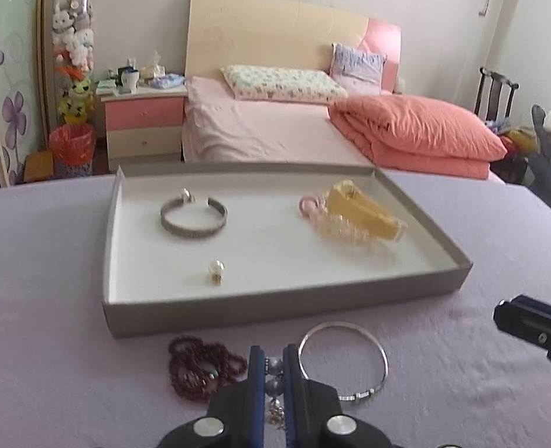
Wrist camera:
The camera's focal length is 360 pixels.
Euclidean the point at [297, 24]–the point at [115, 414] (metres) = 2.33
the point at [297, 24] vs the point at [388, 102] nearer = point at [388, 102]
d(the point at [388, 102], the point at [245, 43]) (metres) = 1.04
